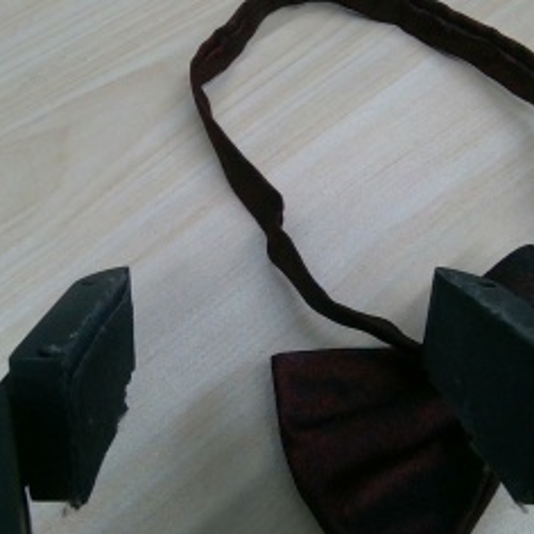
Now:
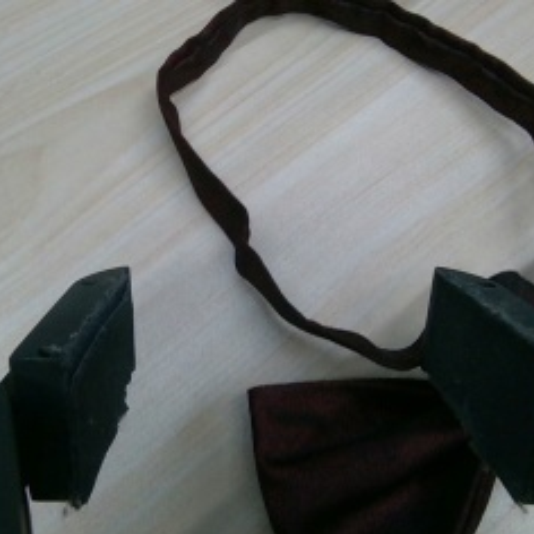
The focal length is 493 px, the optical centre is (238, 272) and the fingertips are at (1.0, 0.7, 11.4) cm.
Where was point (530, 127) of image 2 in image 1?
out of view
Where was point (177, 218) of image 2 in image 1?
[201, 194]
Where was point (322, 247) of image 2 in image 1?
[342, 223]
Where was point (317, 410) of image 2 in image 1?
[339, 376]
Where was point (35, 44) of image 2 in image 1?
[60, 30]
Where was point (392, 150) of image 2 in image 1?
[410, 131]
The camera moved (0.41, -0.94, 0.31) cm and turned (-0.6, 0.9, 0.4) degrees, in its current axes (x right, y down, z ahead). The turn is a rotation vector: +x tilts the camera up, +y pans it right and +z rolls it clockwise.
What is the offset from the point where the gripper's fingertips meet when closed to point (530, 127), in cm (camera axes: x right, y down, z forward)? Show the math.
Match in image 1: out of view, so can't triangulate
Estimated depth ≈ 16.0 cm
Right of the camera = (x − centre x) × depth ÷ focal length = (530 − 238) × 16.0 ÷ 493 = 9.5 cm
Down from the camera = (y − centre y) × depth ÷ focal length = (127 − 272) × 16.0 ÷ 493 = -4.7 cm
Offset = (right, down, depth) − fingertips = (9.5, -4.7, 16.0) − (1.0, 0.7, 11.4) = (8.5, -5.4, 4.6) cm
Between the fingers? no
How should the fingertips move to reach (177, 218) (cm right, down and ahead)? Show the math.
Match in image 1: (201, 194)
Lens distortion: small
Without the rotation = (201, 194) rotated by (0.6, -0.9, -0.4) degrees = (193, 189)
Parallax in y = 189 − 218 = -29 px
Pixels from centre = 189 − 272 = -83 px
Depth = (focal length × move down − pixels from centre × move ahead) ÷ parallax = (493 × (-0.94) − (-83) × 0.31) ÷ (-29) = (-463.42 − (-25.73)) ÷ (-29) = -437.69 ÷ (-29) = 15.1 cm
Right of the camera = (x − centre x) × depth ÷ focal length = (177 − 238) × 15.1 ÷ 493 = -1.9 cm
Down from the camera = (y − centre y) × depth ÷ focal length = (218 − 272) × 15.1 ÷ 493 = -1.7 cm
Offset = (right, down, depth) − fingertips = (-1.9, -1.7, 15.1) − (1.0, 0.7, 11.4) = (-2.9, -2.4, 3.7) cm
Between the fingers? no
